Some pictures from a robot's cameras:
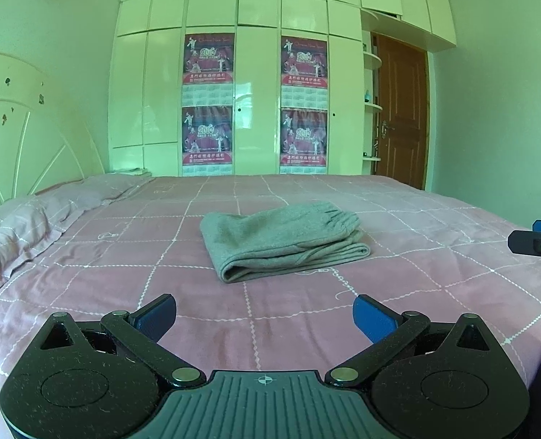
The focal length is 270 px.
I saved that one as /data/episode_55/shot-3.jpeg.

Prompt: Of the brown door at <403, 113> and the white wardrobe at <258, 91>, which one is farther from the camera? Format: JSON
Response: {"result": "brown door"}

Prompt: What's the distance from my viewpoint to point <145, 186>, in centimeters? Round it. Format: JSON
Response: {"result_cm": 120}

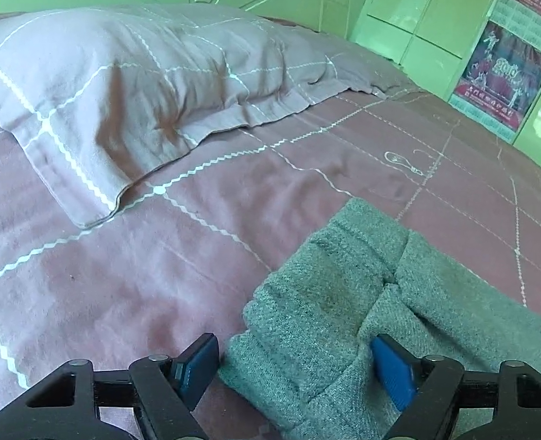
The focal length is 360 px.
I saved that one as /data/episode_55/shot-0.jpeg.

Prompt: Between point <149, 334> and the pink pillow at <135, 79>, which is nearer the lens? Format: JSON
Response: {"result": "point <149, 334>"}

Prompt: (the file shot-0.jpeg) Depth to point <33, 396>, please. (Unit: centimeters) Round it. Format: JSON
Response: {"result_cm": 7}

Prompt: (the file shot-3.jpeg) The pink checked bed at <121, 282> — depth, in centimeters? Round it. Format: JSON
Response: {"result_cm": 37}

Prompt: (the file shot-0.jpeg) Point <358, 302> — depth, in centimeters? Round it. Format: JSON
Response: {"result_cm": 15}

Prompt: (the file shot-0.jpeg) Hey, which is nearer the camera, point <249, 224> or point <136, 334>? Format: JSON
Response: {"result": "point <136, 334>"}

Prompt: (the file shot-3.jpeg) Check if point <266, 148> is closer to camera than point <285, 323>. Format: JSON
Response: {"result": false}

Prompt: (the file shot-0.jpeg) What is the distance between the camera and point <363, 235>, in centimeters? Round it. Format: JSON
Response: {"result_cm": 19}

